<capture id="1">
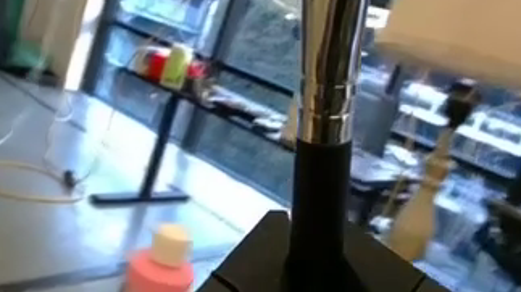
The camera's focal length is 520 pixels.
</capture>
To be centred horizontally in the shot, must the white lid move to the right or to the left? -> Right
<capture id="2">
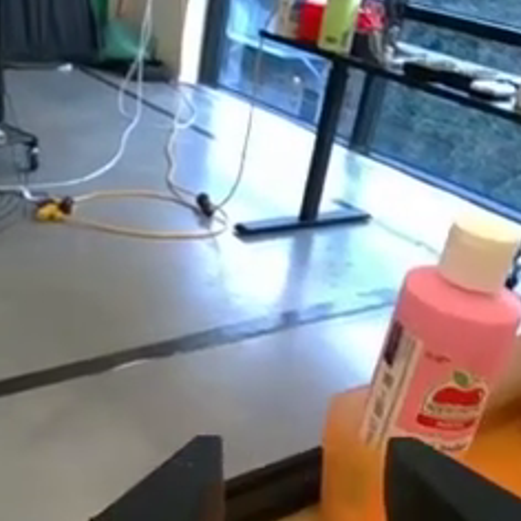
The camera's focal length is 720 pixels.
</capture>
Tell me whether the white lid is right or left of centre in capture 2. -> Right
